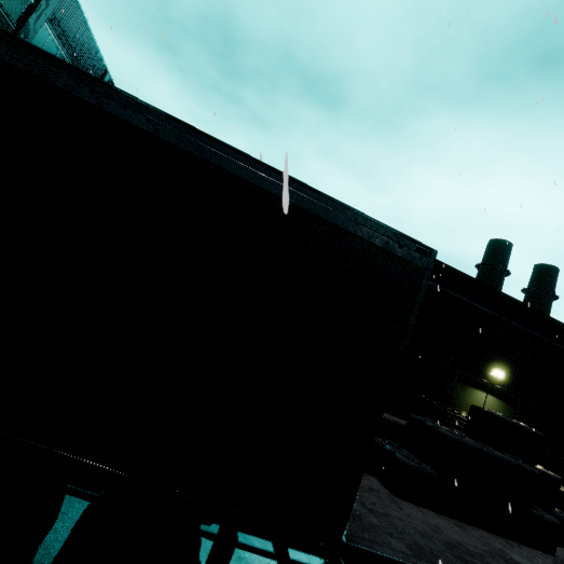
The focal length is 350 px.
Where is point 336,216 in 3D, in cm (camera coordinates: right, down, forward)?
(51, -64, 318)

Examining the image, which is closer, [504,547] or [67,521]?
[67,521]

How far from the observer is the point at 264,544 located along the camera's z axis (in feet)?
16.3

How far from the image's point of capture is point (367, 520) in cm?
663

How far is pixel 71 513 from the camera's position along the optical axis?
4099 millimetres

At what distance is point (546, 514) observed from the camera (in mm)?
9739

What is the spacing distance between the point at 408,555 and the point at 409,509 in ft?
8.45

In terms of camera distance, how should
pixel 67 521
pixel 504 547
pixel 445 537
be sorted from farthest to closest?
1. pixel 504 547
2. pixel 445 537
3. pixel 67 521

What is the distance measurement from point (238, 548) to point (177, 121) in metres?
5.18

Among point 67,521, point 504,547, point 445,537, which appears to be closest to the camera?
point 67,521

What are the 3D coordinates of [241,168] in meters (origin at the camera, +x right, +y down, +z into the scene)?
(-0.37, -1.04, 3.01)

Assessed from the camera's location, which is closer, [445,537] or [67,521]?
[67,521]

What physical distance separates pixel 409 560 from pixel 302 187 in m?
6.14

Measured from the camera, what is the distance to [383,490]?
28.8 ft

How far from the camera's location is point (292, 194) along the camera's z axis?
3.10 m

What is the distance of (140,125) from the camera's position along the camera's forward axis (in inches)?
112

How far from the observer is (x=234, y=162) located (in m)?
3.00

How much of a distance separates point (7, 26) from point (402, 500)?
24377 mm

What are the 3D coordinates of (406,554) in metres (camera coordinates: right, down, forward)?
(2.01, 4.36, 5.89)

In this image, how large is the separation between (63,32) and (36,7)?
2785 mm

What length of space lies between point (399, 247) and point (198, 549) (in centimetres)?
309

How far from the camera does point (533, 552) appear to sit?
899 centimetres
